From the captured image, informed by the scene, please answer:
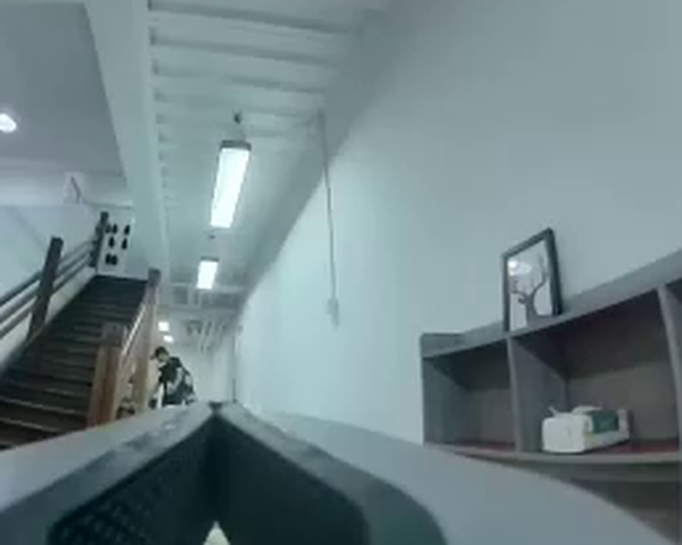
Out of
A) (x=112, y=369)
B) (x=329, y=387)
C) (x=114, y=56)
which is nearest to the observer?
(x=114, y=56)

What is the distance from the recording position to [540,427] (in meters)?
0.730

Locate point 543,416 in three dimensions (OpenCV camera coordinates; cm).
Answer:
(37.7, 26.5, 73.9)

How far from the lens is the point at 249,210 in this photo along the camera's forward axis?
11.588ft

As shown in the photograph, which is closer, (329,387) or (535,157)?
(535,157)

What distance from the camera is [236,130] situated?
2.512m

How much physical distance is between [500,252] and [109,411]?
2636mm

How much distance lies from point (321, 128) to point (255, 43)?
72.9cm

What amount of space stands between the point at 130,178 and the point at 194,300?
204.7 centimetres

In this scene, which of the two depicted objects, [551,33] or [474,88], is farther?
[474,88]

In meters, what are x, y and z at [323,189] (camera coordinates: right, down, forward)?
(-0.091, -0.491, 2.357)

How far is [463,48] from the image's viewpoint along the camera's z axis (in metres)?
1.104

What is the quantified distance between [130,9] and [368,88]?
1148 mm

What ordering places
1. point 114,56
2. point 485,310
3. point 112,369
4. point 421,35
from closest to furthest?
1. point 485,310
2. point 421,35
3. point 114,56
4. point 112,369

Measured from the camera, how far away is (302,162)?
278.8 cm

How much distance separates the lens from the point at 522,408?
2.384 ft

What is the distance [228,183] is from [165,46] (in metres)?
0.978

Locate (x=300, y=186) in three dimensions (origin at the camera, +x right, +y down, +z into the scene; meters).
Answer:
(-0.280, -0.617, 2.839)

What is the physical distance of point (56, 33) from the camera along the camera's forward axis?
1657mm

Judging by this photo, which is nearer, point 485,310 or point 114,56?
point 485,310

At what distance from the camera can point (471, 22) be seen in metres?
1.054

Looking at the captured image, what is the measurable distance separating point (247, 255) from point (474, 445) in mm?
3875

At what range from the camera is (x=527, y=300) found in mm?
867
